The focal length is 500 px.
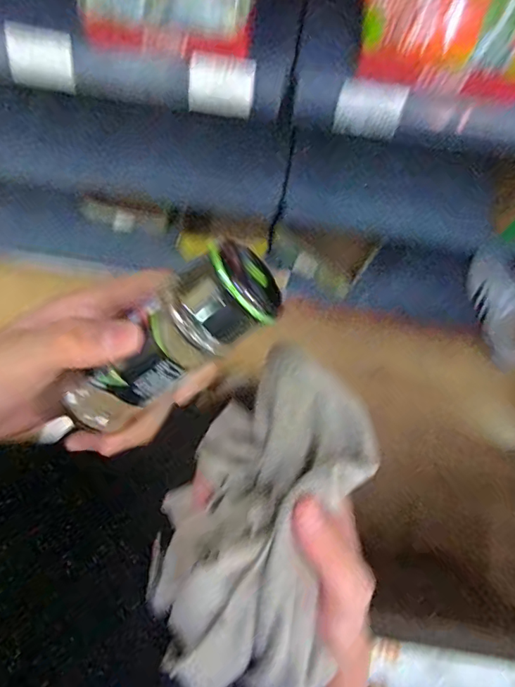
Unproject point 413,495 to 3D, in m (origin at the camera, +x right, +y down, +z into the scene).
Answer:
(0.421, 0.407, 1.366)

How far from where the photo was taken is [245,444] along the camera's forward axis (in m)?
0.257

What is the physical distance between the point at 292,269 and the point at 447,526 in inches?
29.96

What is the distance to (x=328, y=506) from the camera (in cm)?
22.5

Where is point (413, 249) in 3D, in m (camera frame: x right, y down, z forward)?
(0.325, -0.195, 1.025)

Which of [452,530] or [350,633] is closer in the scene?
[350,633]

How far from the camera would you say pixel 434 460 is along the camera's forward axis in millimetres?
1330

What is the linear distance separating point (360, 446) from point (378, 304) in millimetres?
1022

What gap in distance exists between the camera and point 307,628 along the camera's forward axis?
0.233 meters

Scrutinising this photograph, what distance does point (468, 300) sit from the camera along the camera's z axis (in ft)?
3.772

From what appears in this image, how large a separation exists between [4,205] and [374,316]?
36.83 inches

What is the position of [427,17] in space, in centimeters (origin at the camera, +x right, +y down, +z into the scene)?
(16.2, -31.0, 45.6)

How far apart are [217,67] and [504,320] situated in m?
0.896

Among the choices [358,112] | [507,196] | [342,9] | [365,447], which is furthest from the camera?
[507,196]

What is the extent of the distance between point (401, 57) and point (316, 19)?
0.305 feet

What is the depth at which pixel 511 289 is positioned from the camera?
1.091 metres

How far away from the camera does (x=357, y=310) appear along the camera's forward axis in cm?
124.4

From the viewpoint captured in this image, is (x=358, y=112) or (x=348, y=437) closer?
(x=348, y=437)

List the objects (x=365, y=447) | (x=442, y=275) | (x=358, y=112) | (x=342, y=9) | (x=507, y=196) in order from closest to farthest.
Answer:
(x=365, y=447)
(x=342, y=9)
(x=358, y=112)
(x=507, y=196)
(x=442, y=275)

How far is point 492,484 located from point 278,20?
1.157m

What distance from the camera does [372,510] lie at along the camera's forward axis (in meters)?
1.419

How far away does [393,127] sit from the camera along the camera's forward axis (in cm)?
54.4

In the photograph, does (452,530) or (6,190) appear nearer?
(6,190)
